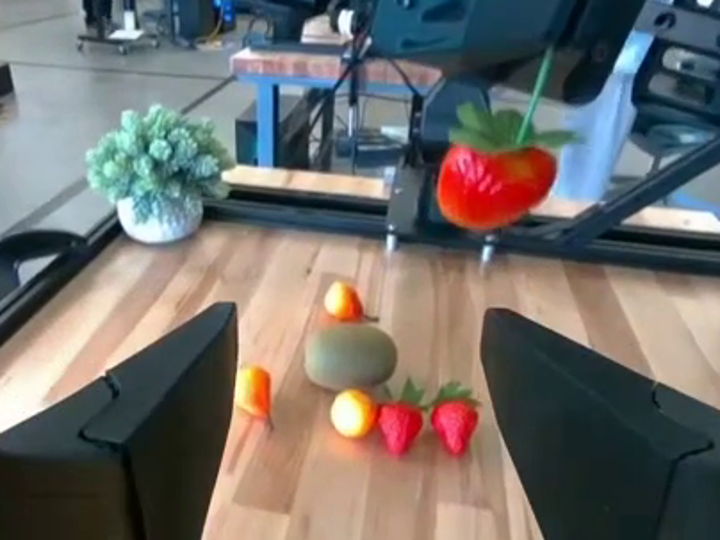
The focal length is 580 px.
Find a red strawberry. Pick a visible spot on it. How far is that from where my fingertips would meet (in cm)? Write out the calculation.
Where the fingertips would meet: pixel (363, 342), depth ≈ 11.0 cm
Red strawberry: pixel (455, 405), depth ≈ 40.8 cm
Ahead = object depth - fingertip depth = 40.8 - 11.0 = 29.8 cm
Right of the fingertips ≈ 9.3 cm
Down from the fingertips ≈ 9.7 cm
Distance = sqrt(ahead^2 + right^2 + down^2) = sqrt(29.8^2 + 9.3^2 + 9.7^2) = 32.7 cm
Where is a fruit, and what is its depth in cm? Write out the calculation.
Location: (351, 409)
Opposite edges: (336, 397), (369, 430)
Size in pixels = sqrt((369 - 336)^2 + (430 - 397)^2) = 47 px
True size ≈ 3.2 cm
Distance = focal length * true size / size in pixels = 580 * 3.2 / 47 = 39.5 cm
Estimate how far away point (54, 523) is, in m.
0.044
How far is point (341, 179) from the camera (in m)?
0.831
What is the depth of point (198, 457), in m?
0.081
